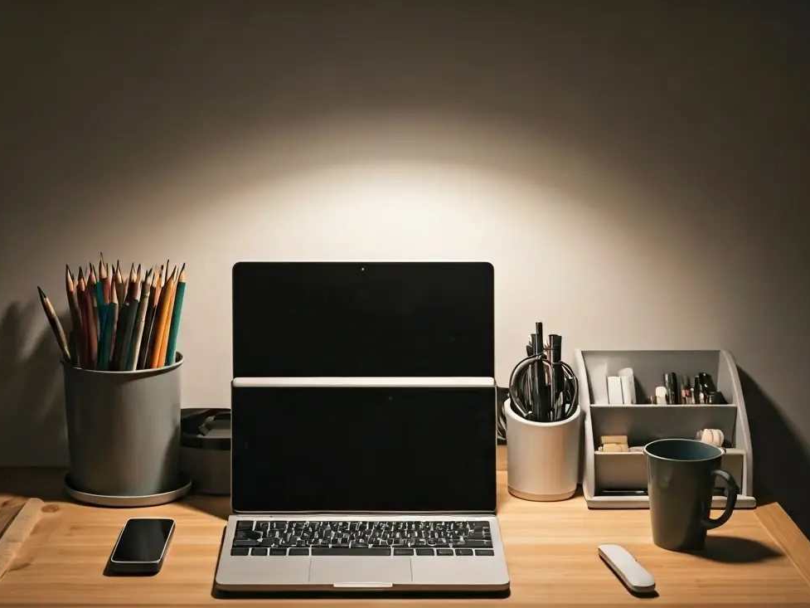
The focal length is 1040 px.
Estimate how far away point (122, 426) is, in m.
1.439
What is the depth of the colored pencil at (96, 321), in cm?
142.1
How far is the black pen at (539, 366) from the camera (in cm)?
147.8
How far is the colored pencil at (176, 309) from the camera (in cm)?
145.6
